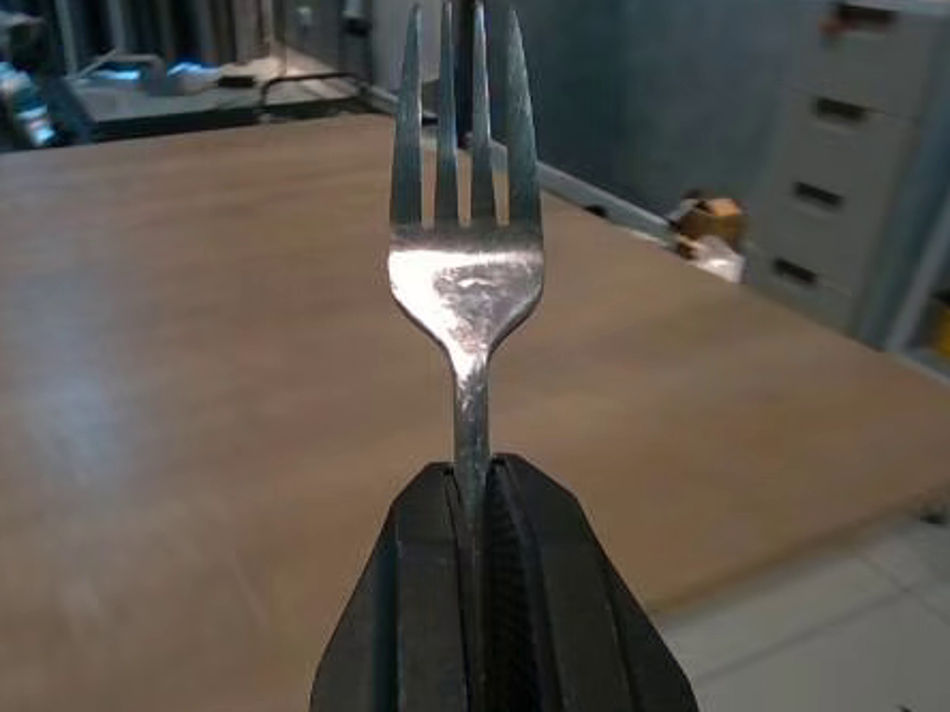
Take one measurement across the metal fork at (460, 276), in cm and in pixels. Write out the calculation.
True span ≈ 2.2 cm
Opposite edges: (390, 276), (542, 276)
Apparent span = 542 - 390 = 152 px
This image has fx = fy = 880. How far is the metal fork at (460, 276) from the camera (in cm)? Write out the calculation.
Depth = focal length × true span / apparent span = 880 × 2.2 / 152 = 12.7 cm
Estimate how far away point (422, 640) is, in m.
0.073
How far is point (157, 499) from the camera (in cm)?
32.3
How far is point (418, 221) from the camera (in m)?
0.134
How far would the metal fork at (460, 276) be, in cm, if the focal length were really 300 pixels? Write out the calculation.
Depth = focal length × true span / apparent span = 300 × 2.2 / 152 = 4.3 cm
